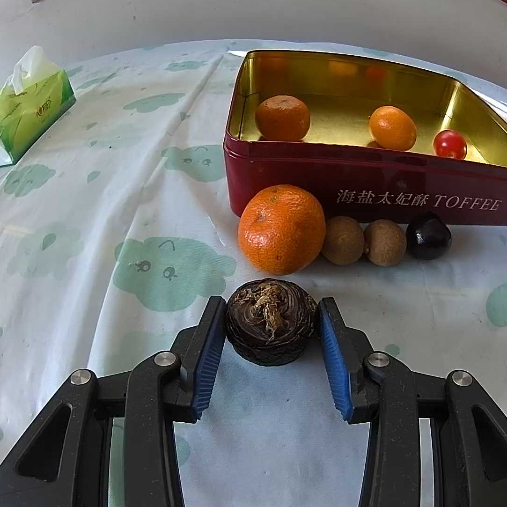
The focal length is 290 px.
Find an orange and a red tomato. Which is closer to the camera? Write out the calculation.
Orange: pixel (283, 224), depth ≈ 12.0 cm
Red tomato: pixel (450, 143), depth ≈ 19.2 cm
Compare the depths: 12.0 < 19.2
Answer: orange
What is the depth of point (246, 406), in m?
0.100
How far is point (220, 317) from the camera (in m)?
0.106
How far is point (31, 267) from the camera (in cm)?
13.5
